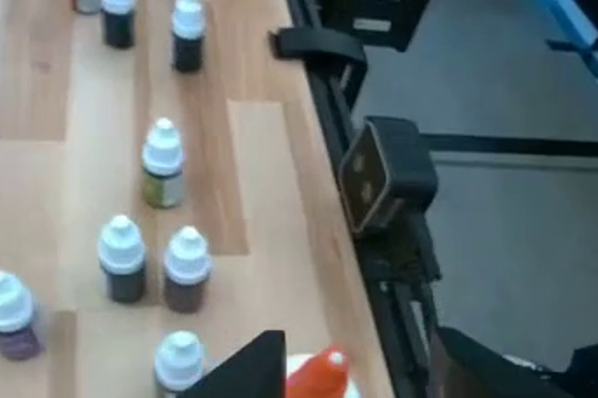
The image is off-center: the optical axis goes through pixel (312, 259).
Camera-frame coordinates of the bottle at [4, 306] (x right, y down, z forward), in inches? -4.2, 0.7, 7.7
